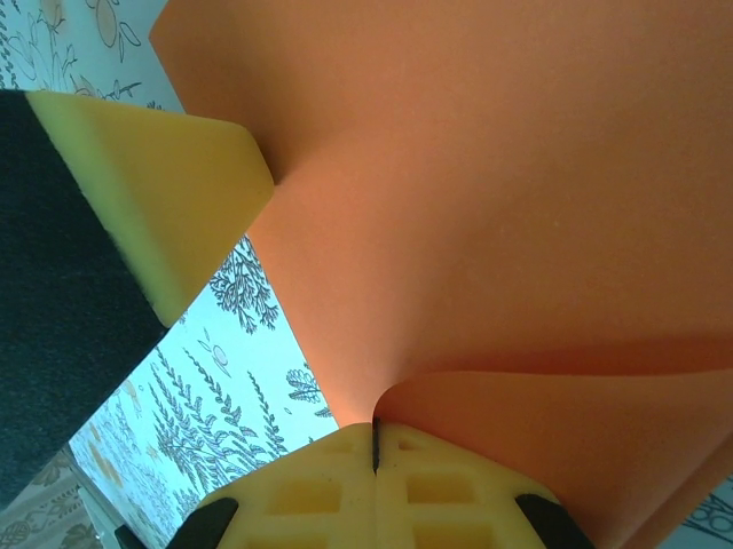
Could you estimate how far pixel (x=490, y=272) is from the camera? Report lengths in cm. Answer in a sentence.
The estimated depth of pixel (x=490, y=272) from the camera is 7.0 cm.
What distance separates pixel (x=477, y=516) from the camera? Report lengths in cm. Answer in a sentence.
In camera coordinates, pixel (x=477, y=516) has a depth of 5.8 cm.
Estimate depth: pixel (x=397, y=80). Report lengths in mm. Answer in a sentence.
Measured from the camera, pixel (x=397, y=80) is 69 mm away.
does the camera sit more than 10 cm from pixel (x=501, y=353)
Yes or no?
no
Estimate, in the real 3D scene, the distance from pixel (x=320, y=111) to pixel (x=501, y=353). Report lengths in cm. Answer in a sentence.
Measured point to point, pixel (x=320, y=111) and pixel (x=501, y=353) are 5.4 cm apart.
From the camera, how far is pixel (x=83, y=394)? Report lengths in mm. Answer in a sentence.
Relative to the camera, pixel (x=83, y=394) sits at a depth of 61 mm.
